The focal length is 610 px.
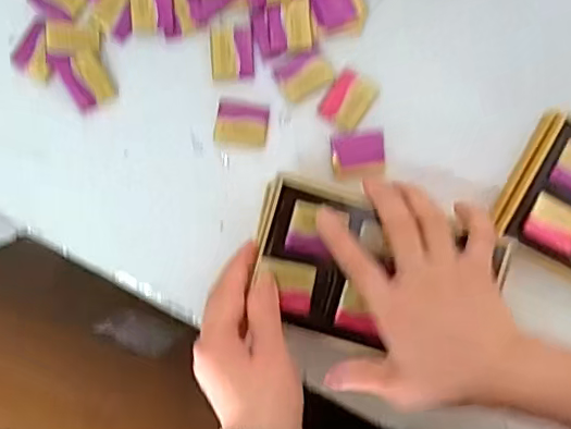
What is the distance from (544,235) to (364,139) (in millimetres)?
149

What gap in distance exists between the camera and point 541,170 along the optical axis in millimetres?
458

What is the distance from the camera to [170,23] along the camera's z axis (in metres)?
0.47

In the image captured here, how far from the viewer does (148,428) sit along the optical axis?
54.8 centimetres

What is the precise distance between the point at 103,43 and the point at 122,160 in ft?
0.30

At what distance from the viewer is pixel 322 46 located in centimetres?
47.1

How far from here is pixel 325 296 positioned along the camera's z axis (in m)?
0.42

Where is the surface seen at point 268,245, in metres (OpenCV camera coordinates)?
(-0.012, 0.021, 0.421)

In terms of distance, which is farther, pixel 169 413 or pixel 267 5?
pixel 169 413

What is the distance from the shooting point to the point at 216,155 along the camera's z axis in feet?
1.57

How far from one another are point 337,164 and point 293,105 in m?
0.06

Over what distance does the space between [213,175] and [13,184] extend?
0.515ft

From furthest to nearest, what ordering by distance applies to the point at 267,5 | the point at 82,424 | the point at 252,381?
the point at 82,424 → the point at 267,5 → the point at 252,381

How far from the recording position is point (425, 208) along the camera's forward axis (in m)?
0.41

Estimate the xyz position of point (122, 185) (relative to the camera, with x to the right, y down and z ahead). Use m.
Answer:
(-0.129, -0.023, 0.480)

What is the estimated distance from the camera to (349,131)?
1.558 feet

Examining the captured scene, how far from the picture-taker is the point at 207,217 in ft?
1.60

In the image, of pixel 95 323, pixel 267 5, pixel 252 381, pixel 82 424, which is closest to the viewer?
pixel 252 381

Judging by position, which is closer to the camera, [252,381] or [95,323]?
[252,381]

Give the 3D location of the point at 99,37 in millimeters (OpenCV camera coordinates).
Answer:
(-142, -135, 465)

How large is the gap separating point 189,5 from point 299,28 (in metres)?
0.08

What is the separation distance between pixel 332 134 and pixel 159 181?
140 millimetres

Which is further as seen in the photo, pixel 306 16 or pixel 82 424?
pixel 82 424
